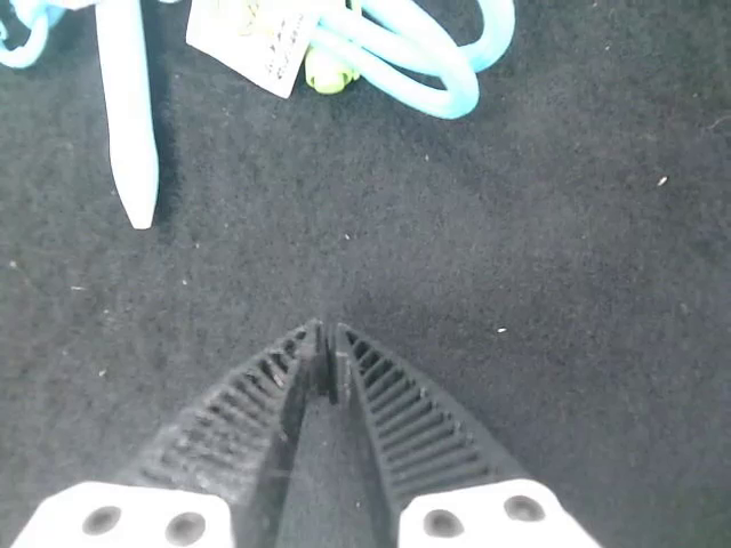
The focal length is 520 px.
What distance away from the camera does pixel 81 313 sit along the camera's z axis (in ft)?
0.511

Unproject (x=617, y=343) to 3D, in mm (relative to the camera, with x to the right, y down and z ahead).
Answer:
(77, 22, 156)

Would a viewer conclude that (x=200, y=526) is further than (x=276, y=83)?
No

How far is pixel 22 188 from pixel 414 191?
0.390 ft

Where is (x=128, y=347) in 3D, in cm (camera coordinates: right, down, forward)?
(-6.9, 2.3, 15.5)

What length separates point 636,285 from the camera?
0.514ft

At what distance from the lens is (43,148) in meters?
0.158

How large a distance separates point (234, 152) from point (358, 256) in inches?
1.96

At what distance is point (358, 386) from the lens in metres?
0.111

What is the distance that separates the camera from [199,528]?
0.239ft

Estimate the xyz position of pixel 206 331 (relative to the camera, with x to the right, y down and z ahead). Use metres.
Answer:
(-0.046, 0.019, 0.156)

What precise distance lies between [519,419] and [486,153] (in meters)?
0.081

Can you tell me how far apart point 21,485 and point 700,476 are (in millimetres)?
199

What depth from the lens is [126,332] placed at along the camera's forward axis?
156 mm

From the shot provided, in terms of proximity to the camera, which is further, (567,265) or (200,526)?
(567,265)

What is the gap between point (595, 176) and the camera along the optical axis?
159mm

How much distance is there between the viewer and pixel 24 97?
158 millimetres

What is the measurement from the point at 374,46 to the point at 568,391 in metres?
0.115

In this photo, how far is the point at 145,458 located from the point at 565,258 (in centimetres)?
12.6

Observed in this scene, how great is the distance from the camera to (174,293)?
0.157 metres
